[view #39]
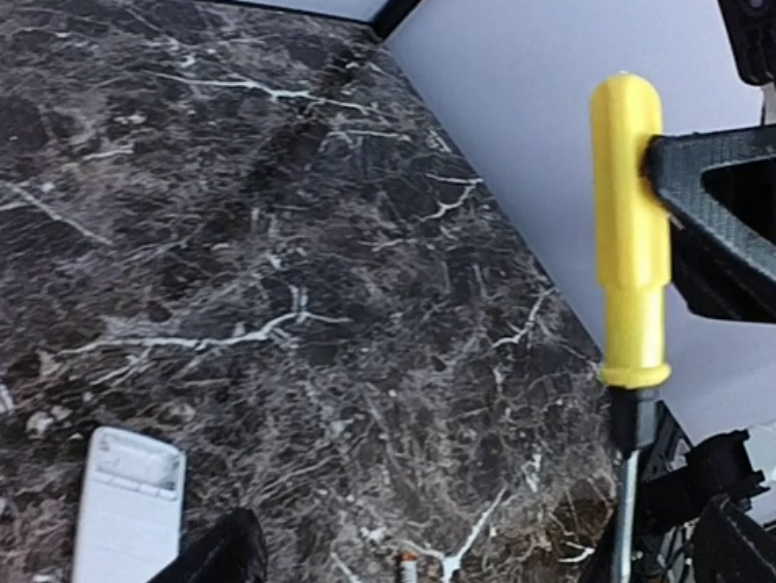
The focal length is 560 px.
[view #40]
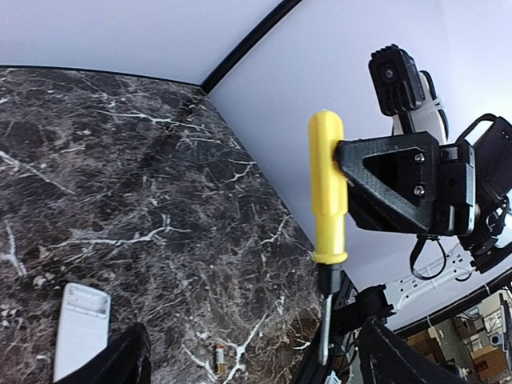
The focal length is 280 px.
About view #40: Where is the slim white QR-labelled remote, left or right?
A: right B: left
B
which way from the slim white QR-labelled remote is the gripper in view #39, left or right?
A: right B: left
A
